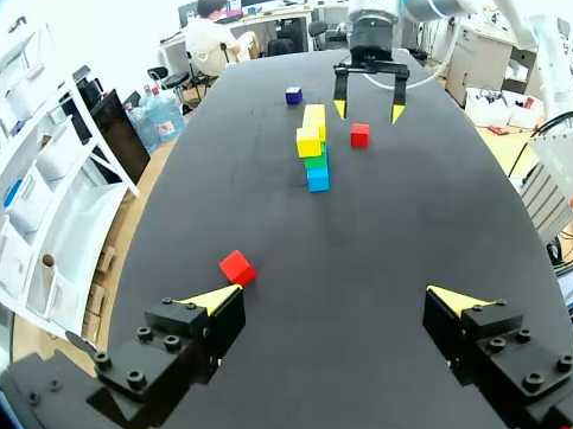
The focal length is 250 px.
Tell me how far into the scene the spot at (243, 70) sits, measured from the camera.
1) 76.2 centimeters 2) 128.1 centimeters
1)
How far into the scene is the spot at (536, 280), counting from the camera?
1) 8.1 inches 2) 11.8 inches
1)
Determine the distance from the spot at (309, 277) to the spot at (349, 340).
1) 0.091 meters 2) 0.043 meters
1)
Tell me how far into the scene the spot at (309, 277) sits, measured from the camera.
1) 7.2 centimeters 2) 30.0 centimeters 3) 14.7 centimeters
2)
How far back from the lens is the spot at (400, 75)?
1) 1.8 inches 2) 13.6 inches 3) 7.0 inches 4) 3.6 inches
2)
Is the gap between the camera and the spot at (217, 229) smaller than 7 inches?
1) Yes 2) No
2)
